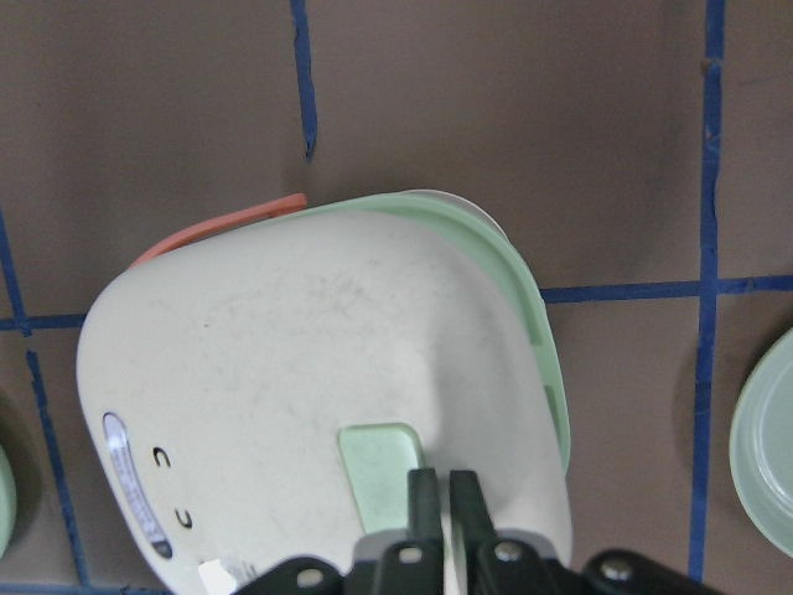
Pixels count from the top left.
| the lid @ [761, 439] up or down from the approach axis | down |
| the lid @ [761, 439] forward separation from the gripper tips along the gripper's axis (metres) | 0.200 |
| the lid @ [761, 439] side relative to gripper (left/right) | right |
